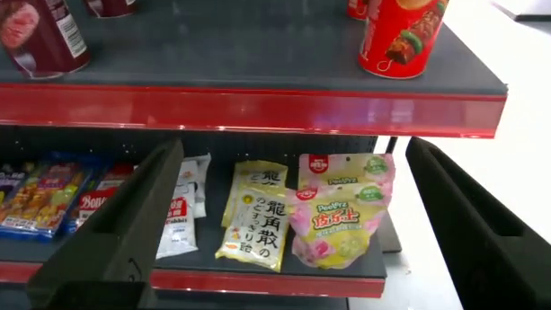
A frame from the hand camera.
Prompt: What's the z-distance of pixel (210, 144) from the camera (centimeters)? A rough figure will do.
Response: 74

Prompt: distance camera pixel (180, 204)
Give it in centimeters. A rough figure will do.
Response: 63

Prompt: Depth comparison between pixel (523, 98) and pixel (315, 144): which is farther?
Response: pixel (523, 98)

Prompt: Camera-to-pixel (242, 51) range (centimeters)? A rough figure will do.
Response: 32

